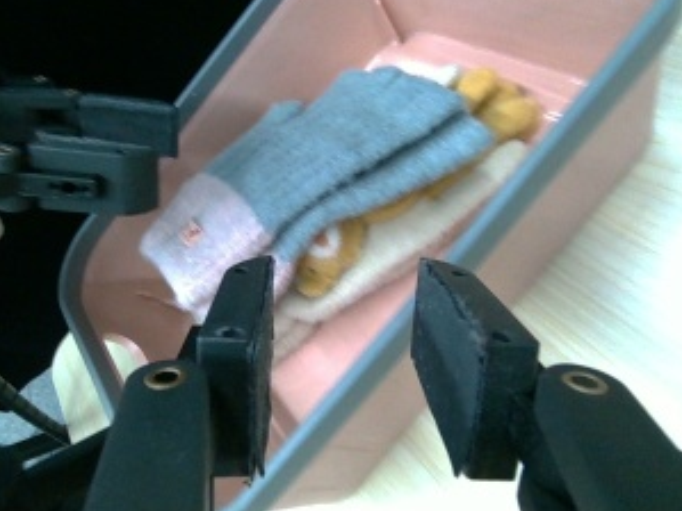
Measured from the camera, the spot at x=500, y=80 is 10.2 in away.
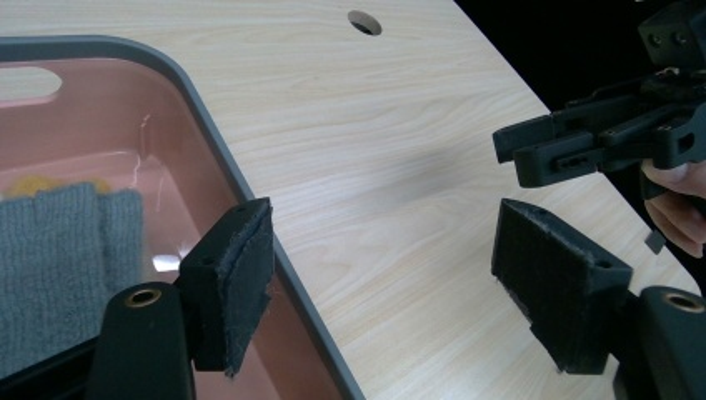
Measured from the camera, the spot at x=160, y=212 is 9.6 in away.
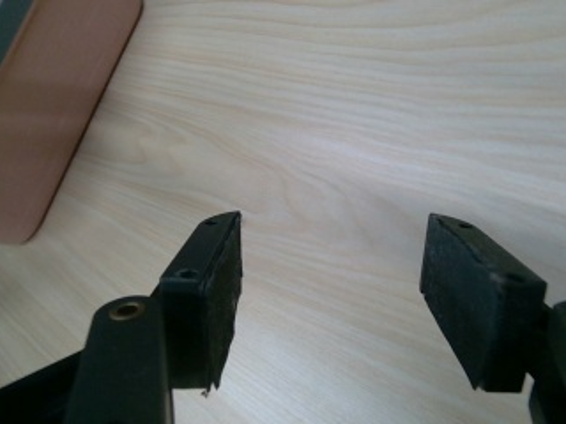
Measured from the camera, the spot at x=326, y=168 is 8.0 in away.
